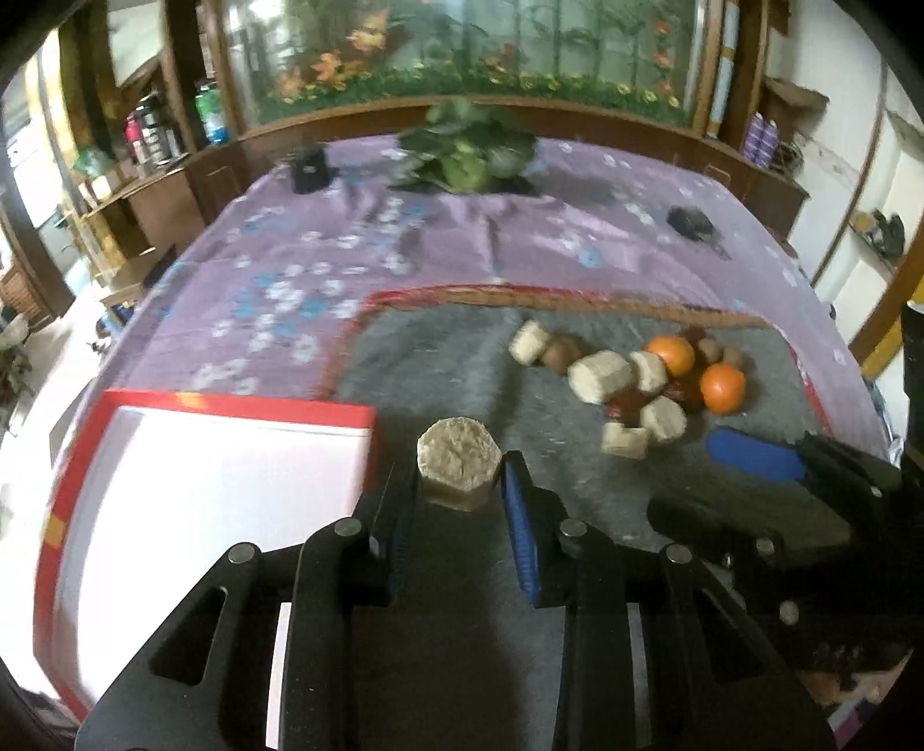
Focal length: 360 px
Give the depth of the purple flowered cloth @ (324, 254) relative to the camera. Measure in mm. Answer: 312 mm
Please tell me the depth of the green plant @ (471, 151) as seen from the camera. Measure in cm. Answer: 32.5 cm
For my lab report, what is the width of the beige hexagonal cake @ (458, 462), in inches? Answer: 1.0 in
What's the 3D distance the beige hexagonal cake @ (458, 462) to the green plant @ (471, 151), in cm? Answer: 34.4 cm
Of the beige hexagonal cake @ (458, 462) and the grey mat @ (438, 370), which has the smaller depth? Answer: the beige hexagonal cake
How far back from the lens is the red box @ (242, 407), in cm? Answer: 18.1 cm
